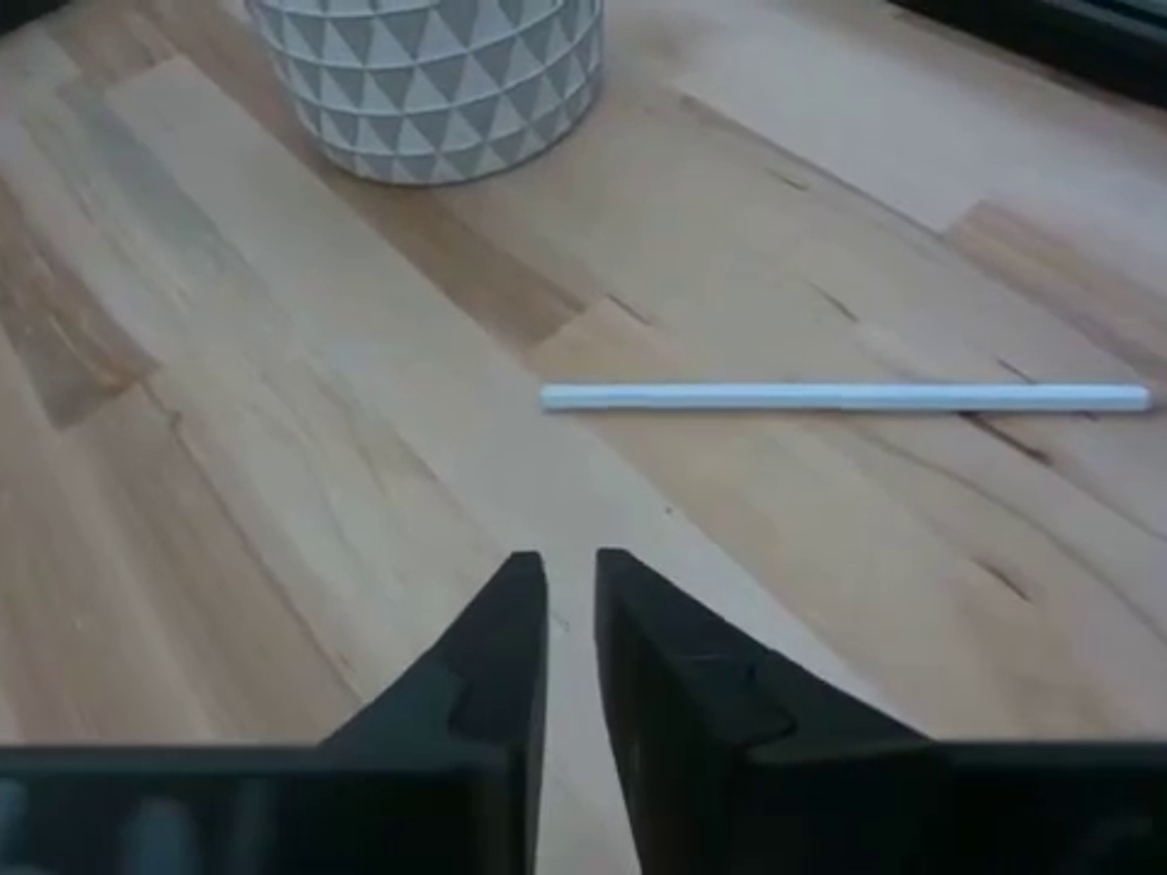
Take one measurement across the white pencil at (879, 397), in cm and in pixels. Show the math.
Actual span ~ 16.3 cm
Edges: (540, 397), (1156, 397)
Span in pixels = 1156 - 540 = 616 px
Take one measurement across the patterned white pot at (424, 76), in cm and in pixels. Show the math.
Actual span ~ 11.4 cm
Edges: (290, 92), (596, 92)
Span in pixels = 596 - 290 = 306 px
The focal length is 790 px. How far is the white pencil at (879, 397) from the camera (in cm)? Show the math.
Depth = focal length * actual span / span in pixels = 790 * 16.3 / 616 = 20.9 cm
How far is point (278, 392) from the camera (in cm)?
25.6
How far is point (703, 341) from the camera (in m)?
0.240
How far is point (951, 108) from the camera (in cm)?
27.8
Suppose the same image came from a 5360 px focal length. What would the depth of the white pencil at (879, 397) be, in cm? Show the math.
Depth = focal length * actual span / span in pixels = 5360 * 16.3 / 616 = 141.8 cm
